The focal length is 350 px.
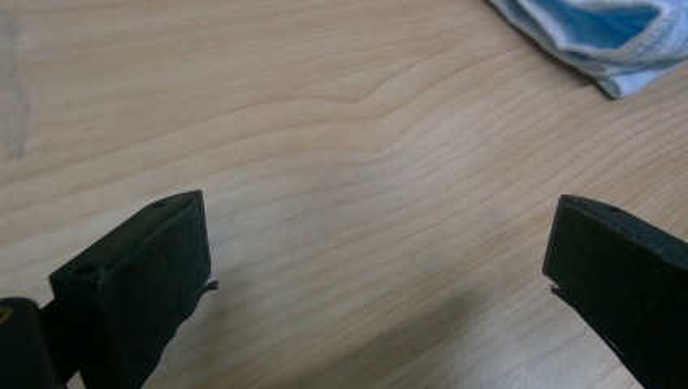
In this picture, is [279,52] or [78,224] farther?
[279,52]

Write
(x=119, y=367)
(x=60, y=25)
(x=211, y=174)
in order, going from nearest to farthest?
(x=119, y=367) → (x=211, y=174) → (x=60, y=25)

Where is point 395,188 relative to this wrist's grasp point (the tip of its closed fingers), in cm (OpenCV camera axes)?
(0.9, -1.0, 1.8)

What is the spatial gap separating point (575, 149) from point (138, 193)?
0.561 ft

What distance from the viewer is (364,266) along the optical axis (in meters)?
0.117

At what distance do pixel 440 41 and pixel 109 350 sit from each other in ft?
0.568

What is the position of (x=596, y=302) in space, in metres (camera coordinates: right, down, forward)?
(0.055, 0.023, 0.076)

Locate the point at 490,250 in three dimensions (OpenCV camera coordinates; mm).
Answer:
(52, 20, 124)

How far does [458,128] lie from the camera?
0.147 m

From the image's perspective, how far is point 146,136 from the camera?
0.130 m

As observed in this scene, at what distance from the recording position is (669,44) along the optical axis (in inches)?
5.64

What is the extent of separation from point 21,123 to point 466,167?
0.166 m

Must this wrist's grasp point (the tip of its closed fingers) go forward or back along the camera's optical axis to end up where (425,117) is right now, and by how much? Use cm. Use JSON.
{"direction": "forward", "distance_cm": 3.4}

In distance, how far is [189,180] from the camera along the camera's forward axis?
124 millimetres

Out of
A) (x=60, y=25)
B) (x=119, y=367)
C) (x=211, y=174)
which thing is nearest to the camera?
(x=119, y=367)

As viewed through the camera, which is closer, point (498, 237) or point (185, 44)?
point (498, 237)

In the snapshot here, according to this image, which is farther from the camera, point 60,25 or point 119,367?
point 60,25

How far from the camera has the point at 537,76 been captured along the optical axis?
0.543 ft

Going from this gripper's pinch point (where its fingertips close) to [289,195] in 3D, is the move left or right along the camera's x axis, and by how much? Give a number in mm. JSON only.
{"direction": "left", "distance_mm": 29}

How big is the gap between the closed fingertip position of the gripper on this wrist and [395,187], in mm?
23

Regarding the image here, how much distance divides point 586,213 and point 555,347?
0.192 feet

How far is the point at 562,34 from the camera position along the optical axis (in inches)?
6.40

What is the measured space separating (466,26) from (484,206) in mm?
101

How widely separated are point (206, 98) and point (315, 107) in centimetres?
4.3

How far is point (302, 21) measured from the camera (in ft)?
0.545

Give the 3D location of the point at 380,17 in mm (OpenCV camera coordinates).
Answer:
(18, -88, 173)

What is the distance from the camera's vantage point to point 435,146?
0.464ft
